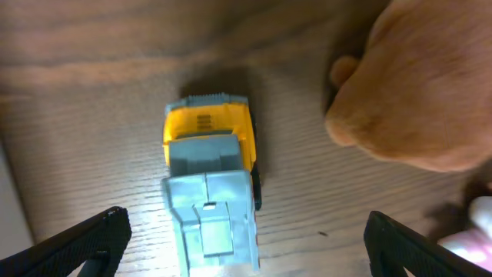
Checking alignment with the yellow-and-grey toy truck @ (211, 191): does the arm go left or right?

left

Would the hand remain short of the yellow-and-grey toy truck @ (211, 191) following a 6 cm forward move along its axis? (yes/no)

no

